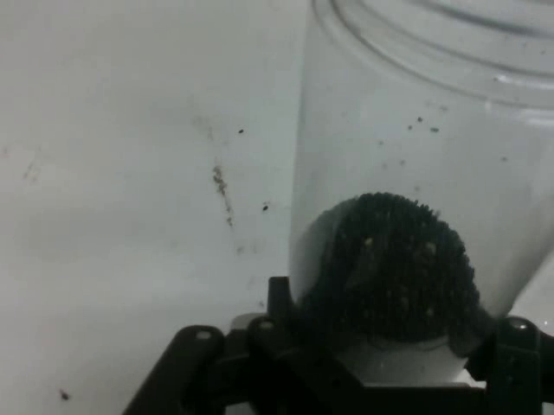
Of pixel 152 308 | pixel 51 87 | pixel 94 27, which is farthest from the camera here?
pixel 94 27

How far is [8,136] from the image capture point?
27.6cm

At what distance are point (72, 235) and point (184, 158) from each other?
0.071 m

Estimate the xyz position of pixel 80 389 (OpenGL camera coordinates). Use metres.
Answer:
(-0.074, -0.069, -0.200)

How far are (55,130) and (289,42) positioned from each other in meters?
0.166

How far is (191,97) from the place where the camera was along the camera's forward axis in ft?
1.031

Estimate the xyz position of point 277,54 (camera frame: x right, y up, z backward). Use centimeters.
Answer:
(0.0, 10.2, -35.2)

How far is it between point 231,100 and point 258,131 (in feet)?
0.100

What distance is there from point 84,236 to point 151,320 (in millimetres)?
54

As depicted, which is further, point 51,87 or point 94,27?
point 94,27

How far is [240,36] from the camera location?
359 millimetres

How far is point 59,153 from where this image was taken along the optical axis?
0.895 ft

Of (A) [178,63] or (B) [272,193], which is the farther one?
(A) [178,63]

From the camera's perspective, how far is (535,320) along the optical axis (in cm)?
24.3

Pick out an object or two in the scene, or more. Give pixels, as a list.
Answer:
- jar (416,172)

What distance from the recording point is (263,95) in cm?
32.4

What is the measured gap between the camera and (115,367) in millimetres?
206

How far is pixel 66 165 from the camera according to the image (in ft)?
0.880
